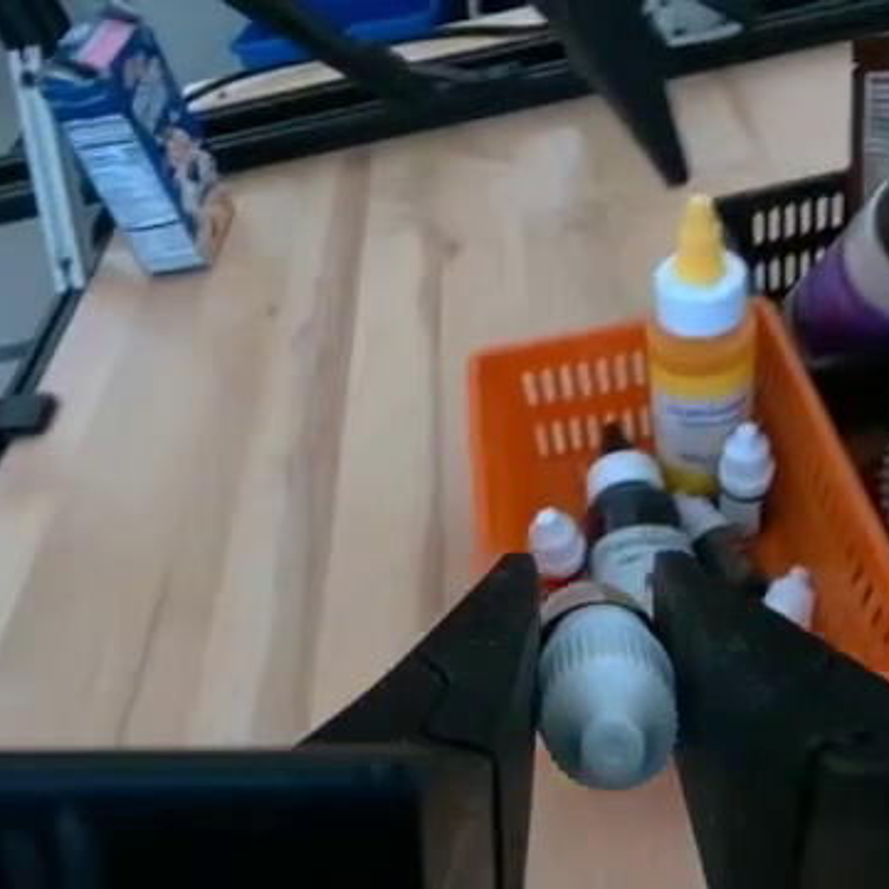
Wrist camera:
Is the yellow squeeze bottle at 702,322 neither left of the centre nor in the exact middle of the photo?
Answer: yes
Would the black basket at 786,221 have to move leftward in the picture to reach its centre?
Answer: yes
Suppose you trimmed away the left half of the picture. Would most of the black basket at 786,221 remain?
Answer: yes
